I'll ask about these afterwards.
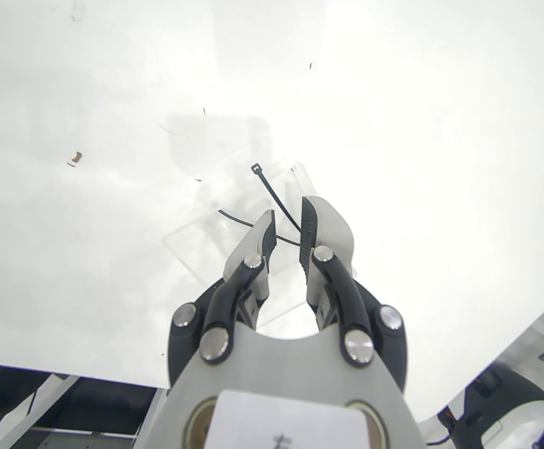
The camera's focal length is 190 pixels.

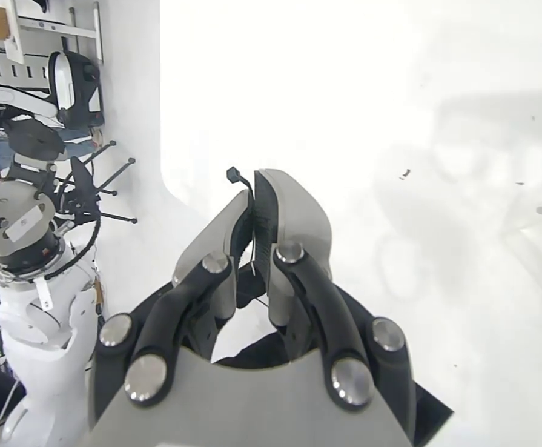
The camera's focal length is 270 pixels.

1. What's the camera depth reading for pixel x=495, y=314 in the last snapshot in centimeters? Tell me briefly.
Looks like 25.3 centimeters.
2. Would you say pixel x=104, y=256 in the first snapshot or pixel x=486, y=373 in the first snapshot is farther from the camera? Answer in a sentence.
It's pixel x=486, y=373 in the first snapshot.
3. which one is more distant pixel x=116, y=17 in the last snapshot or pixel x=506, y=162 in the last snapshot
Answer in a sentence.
Pixel x=116, y=17 in the last snapshot lies farther out.
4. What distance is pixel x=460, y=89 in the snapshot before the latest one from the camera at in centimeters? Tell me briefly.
Close to 14.8 centimeters.
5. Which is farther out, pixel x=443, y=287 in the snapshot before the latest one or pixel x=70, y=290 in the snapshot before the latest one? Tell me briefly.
pixel x=443, y=287 in the snapshot before the latest one
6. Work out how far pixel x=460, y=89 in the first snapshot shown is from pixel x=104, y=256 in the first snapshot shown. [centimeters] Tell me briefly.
Roughly 30.9 centimeters in a straight line.
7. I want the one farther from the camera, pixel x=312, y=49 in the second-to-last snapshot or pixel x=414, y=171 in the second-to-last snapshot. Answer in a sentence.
Pixel x=414, y=171 in the second-to-last snapshot, it's more distant.
